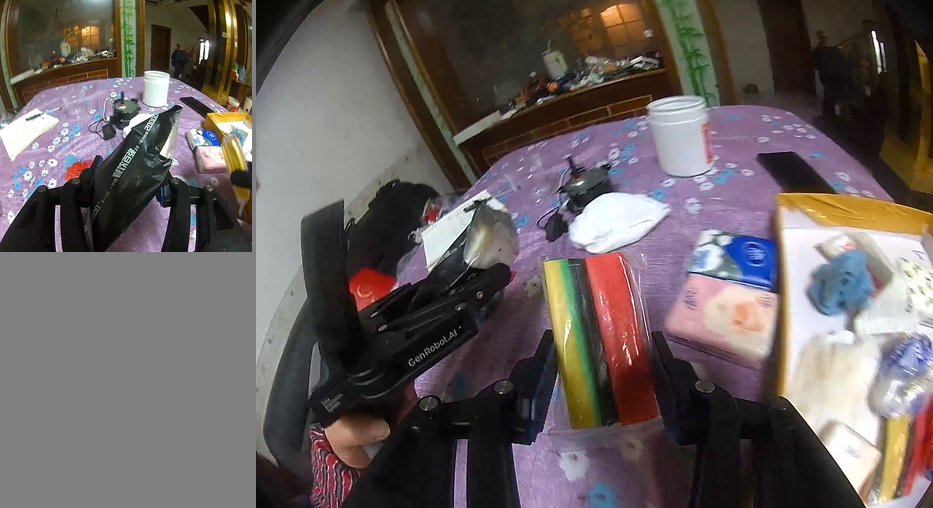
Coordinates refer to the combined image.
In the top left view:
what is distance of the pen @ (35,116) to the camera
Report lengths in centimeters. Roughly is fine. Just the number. 34
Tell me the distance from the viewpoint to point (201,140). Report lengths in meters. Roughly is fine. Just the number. 0.22
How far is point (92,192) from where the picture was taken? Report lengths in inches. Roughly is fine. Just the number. 3
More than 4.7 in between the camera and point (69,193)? No.
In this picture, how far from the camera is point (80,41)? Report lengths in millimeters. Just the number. 978
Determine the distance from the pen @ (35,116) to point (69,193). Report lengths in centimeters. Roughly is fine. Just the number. 40
